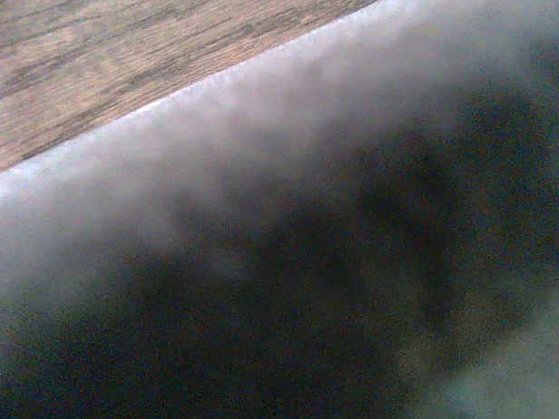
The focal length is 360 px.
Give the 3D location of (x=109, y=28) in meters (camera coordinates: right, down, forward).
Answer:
(-0.037, -0.040, 0.078)

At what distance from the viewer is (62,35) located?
7.6 centimetres

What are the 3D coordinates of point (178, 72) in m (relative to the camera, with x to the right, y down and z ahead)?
(-0.024, -0.032, 0.083)

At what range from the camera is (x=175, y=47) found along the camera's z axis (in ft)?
0.27

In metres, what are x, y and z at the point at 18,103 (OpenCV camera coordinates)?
(-0.056, -0.022, 0.076)

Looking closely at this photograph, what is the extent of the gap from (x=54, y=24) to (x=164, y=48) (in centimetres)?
2.2

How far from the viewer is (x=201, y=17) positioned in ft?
0.27

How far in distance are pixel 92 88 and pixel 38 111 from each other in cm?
1.2

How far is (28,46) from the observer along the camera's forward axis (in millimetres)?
75

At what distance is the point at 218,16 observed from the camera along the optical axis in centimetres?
8.4

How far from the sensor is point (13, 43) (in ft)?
0.24

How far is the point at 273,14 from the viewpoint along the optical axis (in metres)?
0.09

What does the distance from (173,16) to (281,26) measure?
0.084ft

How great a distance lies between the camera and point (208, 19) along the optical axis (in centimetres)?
8.3

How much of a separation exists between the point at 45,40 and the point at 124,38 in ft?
0.05

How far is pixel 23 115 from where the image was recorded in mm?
77

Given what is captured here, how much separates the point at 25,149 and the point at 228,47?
51 mm

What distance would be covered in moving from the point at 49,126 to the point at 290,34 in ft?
0.20
